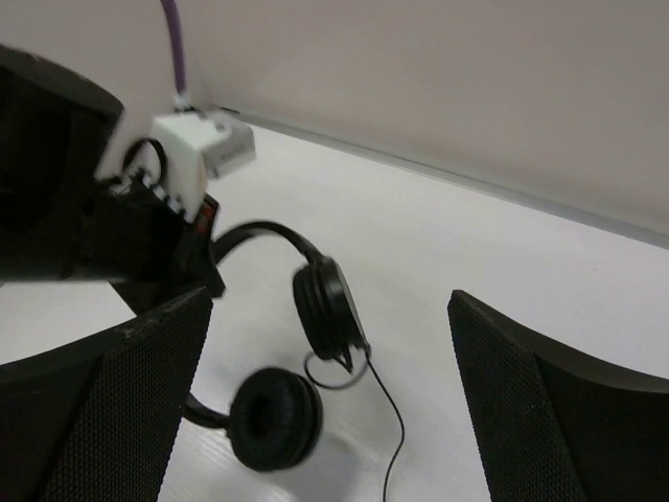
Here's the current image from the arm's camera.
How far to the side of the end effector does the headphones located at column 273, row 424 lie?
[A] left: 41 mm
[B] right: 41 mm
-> [A]
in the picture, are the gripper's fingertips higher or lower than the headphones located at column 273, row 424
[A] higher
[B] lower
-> [A]
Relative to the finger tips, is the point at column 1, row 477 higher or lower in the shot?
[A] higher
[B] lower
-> [B]
